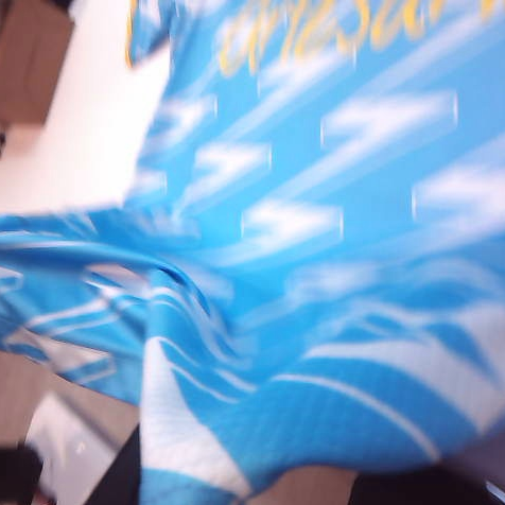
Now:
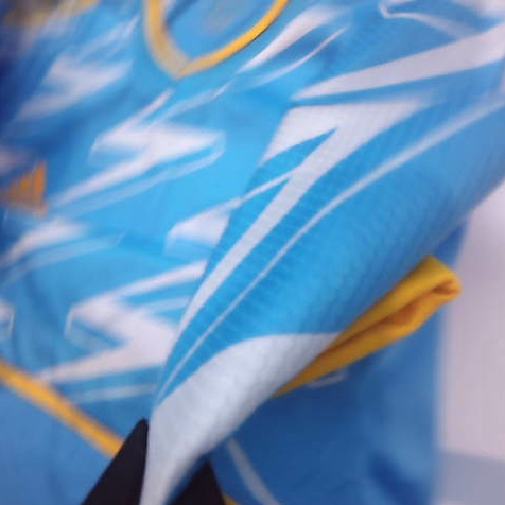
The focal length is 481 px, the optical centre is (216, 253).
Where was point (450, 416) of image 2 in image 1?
out of view
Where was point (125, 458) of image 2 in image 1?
on the gripper
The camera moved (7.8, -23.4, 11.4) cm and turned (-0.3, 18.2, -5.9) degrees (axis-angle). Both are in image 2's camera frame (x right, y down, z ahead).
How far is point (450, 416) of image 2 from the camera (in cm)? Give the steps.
Match in image 1: out of view, so can't triangulate
Estimated depth: about 16.7 cm
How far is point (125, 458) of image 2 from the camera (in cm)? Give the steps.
Match in image 1: it moves with the camera, so can't triangulate
Estimated depth: about 8.4 cm
